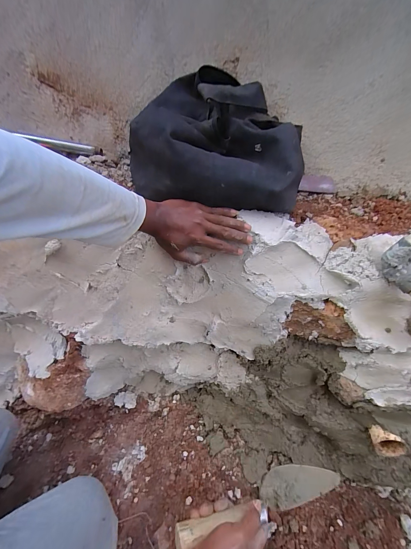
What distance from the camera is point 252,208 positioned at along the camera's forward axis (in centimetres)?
46.9

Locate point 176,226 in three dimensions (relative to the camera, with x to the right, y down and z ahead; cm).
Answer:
(-4.9, -8.2, 42.9)

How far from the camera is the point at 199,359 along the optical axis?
0.61m

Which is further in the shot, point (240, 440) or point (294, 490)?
point (240, 440)

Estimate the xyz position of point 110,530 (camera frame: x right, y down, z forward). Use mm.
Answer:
(-155, 417, 410)

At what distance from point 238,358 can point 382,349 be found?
296mm

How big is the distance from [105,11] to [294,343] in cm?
85.1

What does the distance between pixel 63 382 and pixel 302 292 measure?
0.59 metres

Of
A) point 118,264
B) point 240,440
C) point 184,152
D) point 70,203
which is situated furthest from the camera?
point 240,440

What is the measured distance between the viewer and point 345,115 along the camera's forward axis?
0.54 meters

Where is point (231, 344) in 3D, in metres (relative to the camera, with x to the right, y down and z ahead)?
(0.059, 0.156, 0.562)

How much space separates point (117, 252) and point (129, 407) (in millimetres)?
458

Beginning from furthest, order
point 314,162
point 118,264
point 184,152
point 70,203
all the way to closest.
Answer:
point 314,162 > point 118,264 > point 184,152 > point 70,203

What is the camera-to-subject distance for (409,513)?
585mm

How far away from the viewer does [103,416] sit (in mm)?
702

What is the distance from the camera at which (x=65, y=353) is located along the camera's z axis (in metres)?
0.60

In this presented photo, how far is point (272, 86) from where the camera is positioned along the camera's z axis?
541 mm

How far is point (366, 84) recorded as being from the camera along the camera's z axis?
504 millimetres

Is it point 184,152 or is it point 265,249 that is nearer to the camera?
point 184,152

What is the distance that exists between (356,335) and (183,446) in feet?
1.82

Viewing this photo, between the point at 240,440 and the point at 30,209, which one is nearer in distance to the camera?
the point at 30,209

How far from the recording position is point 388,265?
0.40m

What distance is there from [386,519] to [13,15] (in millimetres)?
1404
